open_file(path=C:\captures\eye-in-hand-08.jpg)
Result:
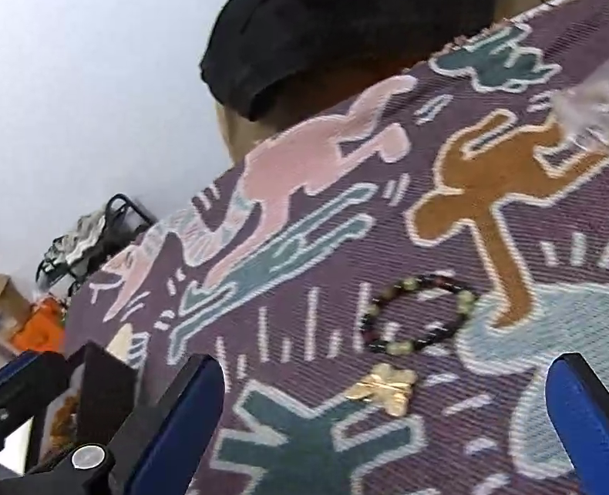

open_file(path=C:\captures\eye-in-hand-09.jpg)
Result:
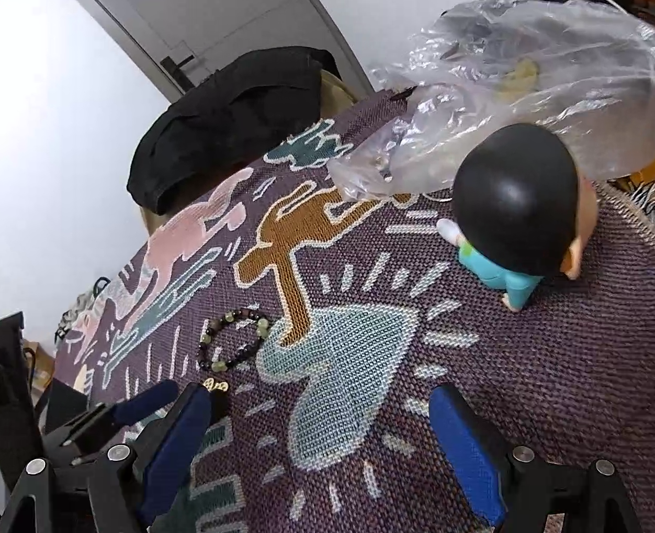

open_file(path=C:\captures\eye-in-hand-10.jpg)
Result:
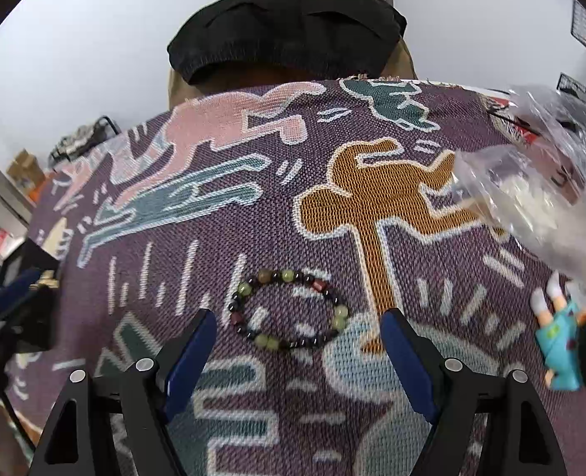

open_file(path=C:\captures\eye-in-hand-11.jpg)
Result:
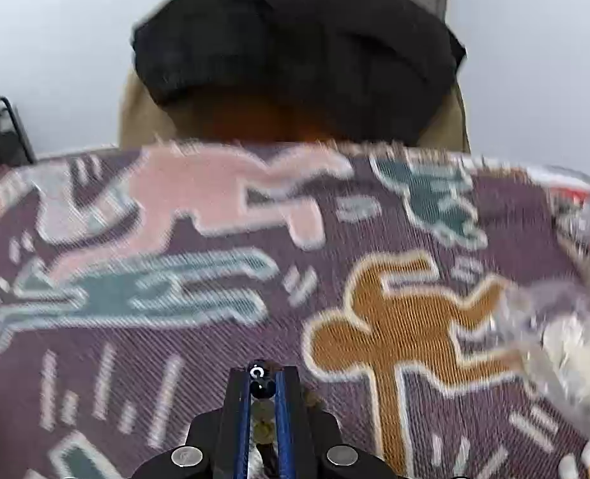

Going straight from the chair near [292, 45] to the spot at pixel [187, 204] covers 309 mm.
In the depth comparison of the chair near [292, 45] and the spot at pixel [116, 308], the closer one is the spot at pixel [116, 308].
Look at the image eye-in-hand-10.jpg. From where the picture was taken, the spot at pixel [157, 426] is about 46 mm away.
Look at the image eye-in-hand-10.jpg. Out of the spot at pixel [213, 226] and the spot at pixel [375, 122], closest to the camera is the spot at pixel [213, 226].
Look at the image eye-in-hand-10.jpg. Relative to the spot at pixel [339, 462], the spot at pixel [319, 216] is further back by 91 mm.
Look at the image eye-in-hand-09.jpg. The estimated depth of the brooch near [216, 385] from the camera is 221 mm.
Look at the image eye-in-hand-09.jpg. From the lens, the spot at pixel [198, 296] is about 316 mm away.
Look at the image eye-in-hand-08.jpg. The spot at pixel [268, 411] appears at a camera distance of 305 mm.
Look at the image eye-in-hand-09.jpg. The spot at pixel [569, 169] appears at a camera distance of 88 mm.
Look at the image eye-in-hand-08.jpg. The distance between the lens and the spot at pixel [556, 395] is 101 mm.
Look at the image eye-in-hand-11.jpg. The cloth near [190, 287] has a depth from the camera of 282 mm.
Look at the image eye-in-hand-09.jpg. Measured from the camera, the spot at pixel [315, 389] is 179 mm away.
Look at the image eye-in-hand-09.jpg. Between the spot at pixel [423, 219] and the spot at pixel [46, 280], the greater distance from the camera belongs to the spot at pixel [46, 280].
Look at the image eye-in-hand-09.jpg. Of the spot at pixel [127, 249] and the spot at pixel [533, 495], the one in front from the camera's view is the spot at pixel [533, 495].
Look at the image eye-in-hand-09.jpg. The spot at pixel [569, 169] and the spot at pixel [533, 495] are 104 mm apart.
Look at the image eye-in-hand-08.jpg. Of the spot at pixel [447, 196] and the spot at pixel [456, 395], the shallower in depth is the spot at pixel [456, 395].
